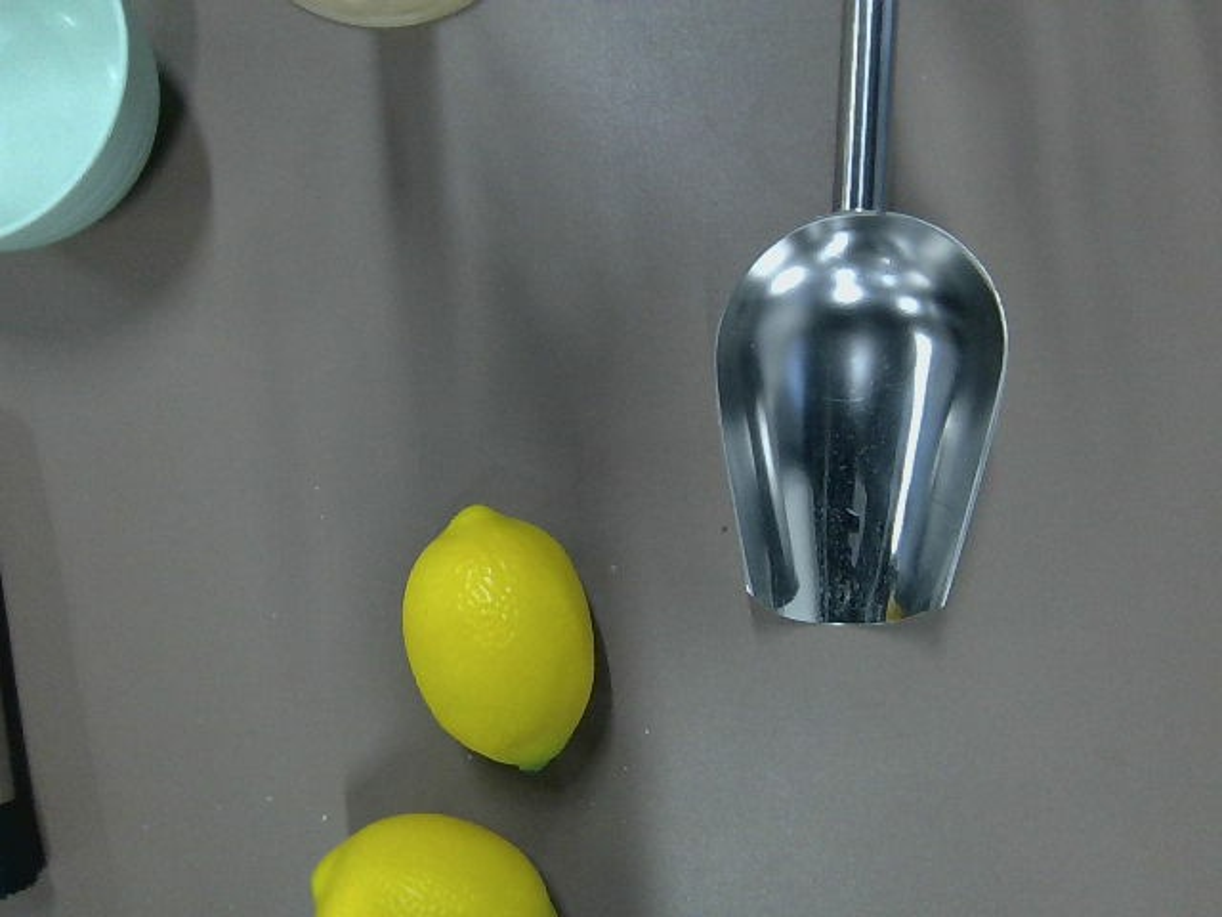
### Find the depth of the lemon at (499,631). (in centimeters)
28.7 centimeters.

### What distance is the metal scoop from the camera at, in centimeters?
Roughly 29.7 centimeters.

### how wide the lemon at (499,631) is, in centimeters?
It's about 7.0 centimeters across.

